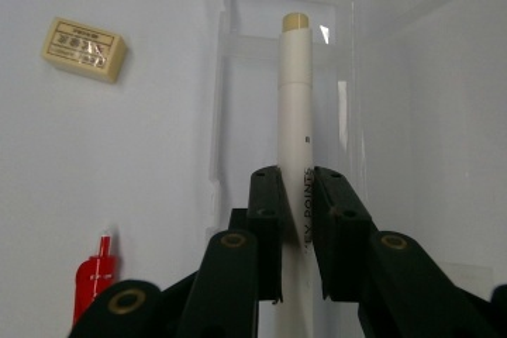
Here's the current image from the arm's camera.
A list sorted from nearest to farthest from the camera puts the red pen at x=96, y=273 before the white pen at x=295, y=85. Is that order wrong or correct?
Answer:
wrong
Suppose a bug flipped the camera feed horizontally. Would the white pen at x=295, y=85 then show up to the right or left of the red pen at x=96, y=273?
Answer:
left
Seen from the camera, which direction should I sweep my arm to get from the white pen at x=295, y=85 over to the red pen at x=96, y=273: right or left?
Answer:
left
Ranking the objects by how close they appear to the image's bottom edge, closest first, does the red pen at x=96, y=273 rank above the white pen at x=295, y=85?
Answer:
yes
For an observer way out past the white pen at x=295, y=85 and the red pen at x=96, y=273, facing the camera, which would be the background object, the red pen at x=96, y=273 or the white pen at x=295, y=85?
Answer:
the white pen
